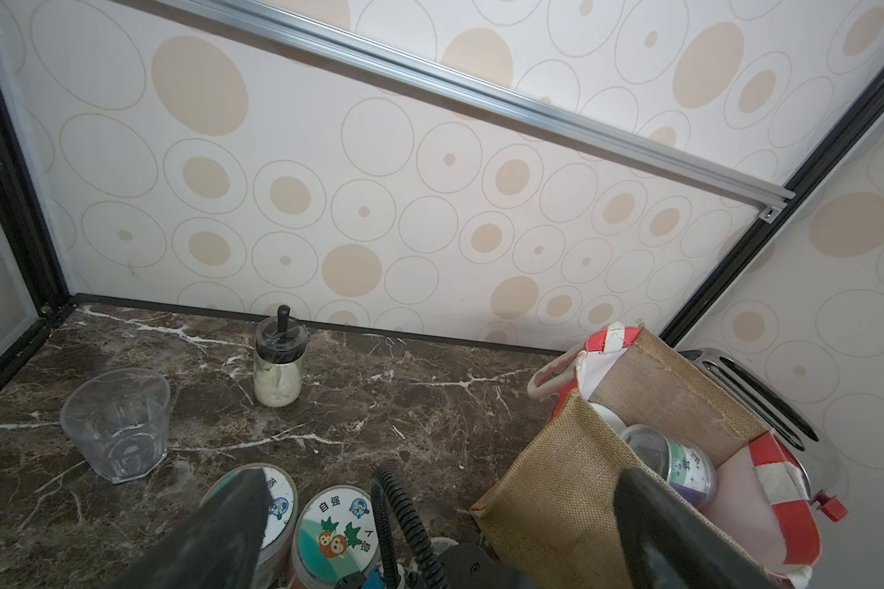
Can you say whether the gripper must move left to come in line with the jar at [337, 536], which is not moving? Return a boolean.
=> True
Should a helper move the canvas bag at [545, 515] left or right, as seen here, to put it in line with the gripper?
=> Left
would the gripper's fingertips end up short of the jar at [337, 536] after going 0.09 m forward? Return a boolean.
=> True
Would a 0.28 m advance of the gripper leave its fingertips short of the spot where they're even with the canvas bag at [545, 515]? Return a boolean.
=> False
